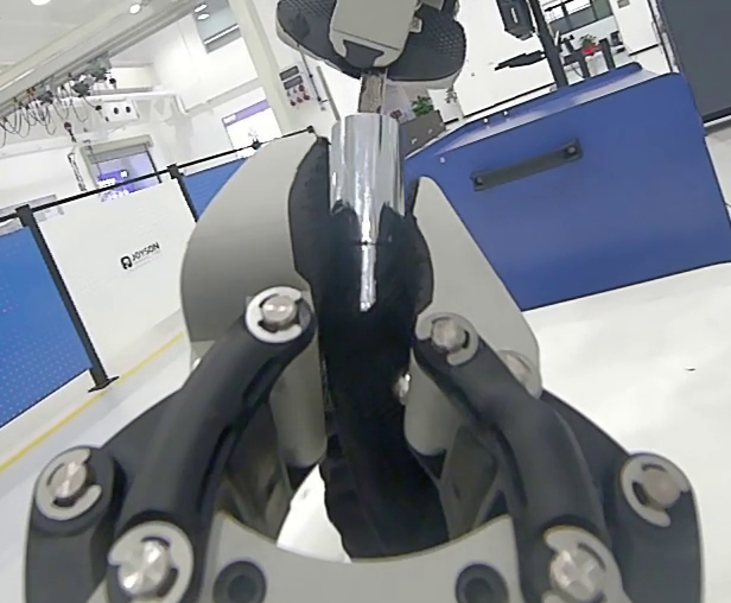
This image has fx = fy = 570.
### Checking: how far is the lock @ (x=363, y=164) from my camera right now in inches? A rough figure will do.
5 in.

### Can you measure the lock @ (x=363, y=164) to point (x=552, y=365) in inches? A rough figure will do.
19 in.

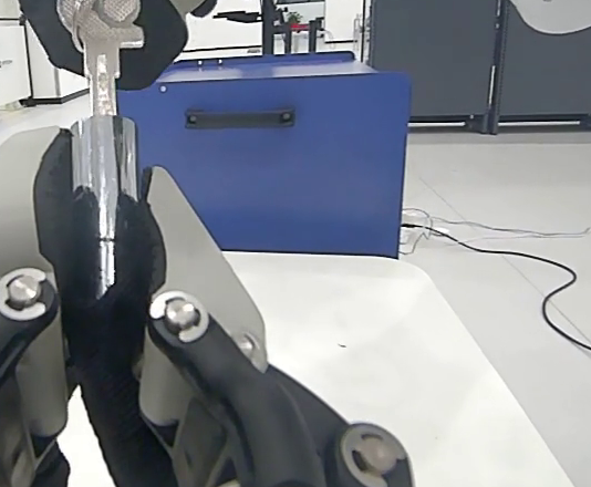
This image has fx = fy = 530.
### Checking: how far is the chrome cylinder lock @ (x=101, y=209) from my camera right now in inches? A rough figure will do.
4 in.

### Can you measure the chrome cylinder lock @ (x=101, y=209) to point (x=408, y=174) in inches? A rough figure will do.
131 in.

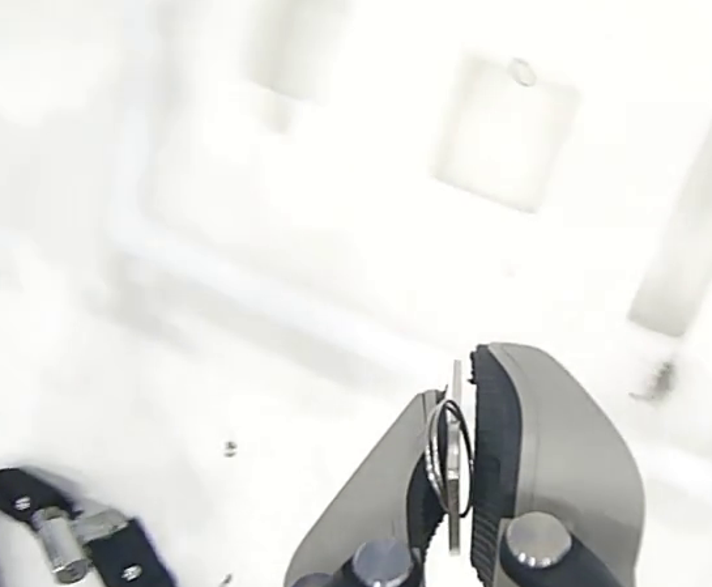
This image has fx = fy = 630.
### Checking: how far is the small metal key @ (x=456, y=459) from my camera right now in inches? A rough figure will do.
4 in.

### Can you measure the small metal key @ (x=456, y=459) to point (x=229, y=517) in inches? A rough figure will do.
11 in.

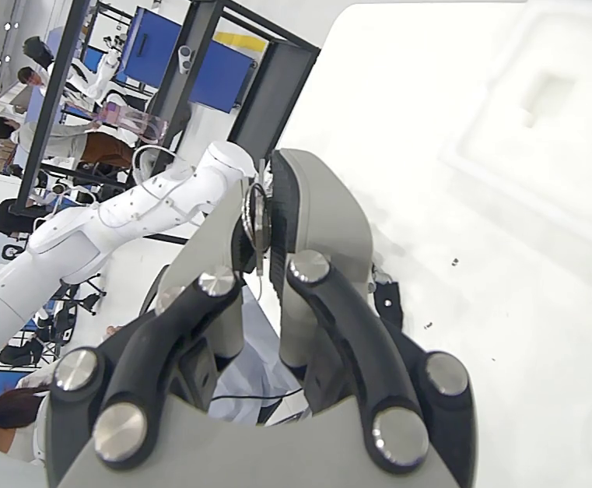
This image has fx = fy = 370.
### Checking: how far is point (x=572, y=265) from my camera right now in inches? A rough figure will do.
14 in.

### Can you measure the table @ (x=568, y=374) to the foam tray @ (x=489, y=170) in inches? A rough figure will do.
8 in.

